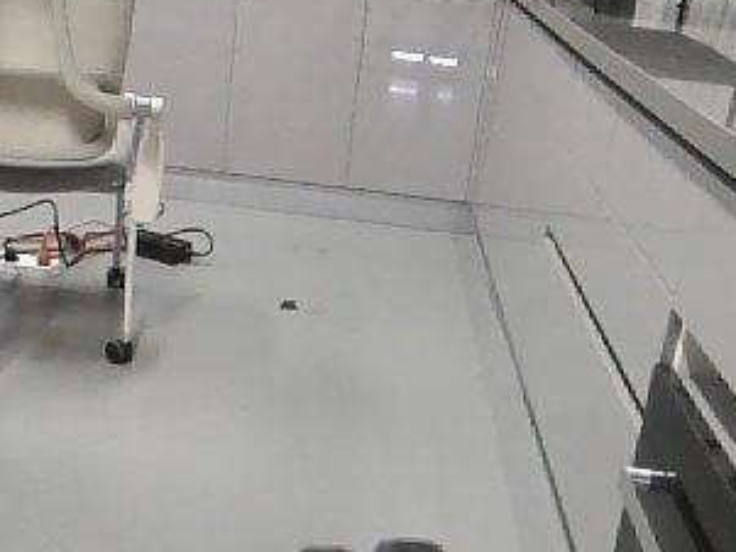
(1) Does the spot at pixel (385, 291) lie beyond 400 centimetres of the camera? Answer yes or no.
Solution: No.
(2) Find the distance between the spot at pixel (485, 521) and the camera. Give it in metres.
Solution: About 1.922 metres from the camera.
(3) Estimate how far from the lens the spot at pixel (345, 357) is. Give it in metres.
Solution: Somewhere near 2.553 metres.
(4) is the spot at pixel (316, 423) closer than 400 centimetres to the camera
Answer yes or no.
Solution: Yes.
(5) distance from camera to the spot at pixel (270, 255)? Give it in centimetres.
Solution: 320.4 centimetres from the camera.
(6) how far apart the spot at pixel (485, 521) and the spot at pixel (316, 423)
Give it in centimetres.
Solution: ~42.5 centimetres
